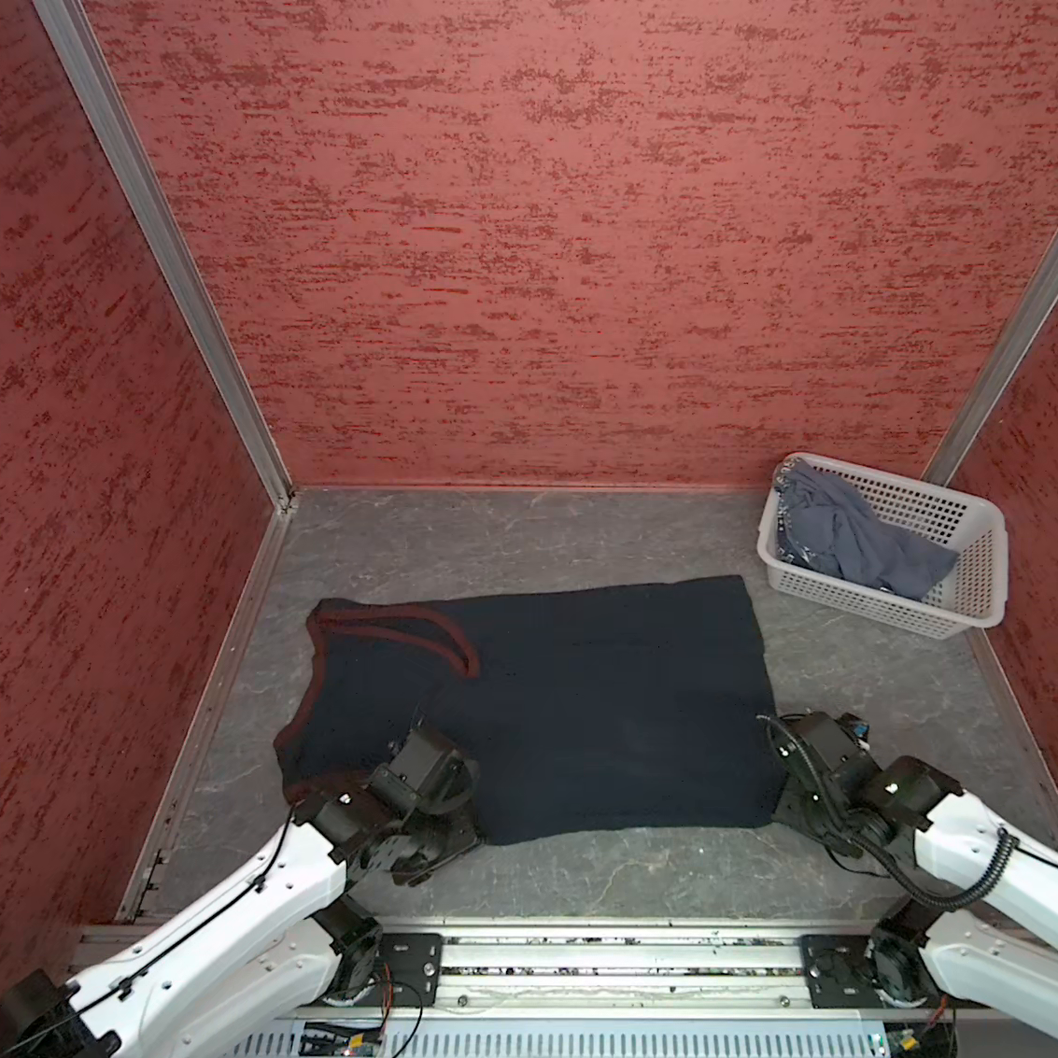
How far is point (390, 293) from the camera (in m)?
0.972
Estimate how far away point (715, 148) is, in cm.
82.3
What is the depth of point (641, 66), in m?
0.754
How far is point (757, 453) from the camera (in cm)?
121.1
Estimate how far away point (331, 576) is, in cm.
111.3
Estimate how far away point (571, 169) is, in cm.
84.0
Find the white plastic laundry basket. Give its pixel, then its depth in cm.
(849, 541), 104.5 cm
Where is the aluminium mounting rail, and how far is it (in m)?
(528, 966), 0.766 m
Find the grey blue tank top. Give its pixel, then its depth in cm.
(820, 524), 103.8 cm
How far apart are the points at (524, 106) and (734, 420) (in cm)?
57.4
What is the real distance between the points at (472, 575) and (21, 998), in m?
0.759
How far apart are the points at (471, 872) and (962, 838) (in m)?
0.544
